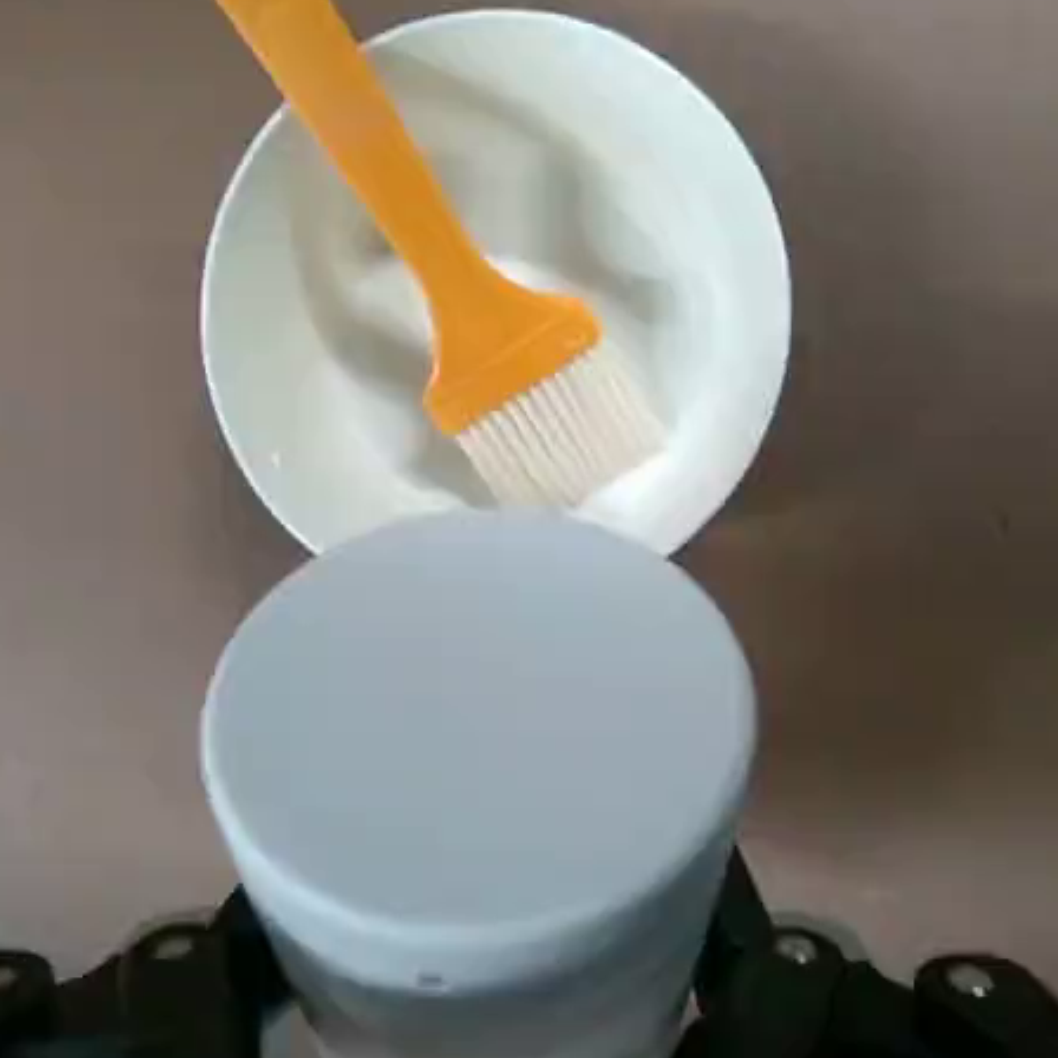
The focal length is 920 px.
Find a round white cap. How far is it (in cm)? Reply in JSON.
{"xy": [478, 721], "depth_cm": 9.2}
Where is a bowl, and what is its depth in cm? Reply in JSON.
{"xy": [593, 171], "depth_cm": 19.4}
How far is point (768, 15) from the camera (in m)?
0.215
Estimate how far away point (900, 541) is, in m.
0.224
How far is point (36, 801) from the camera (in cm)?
24.7
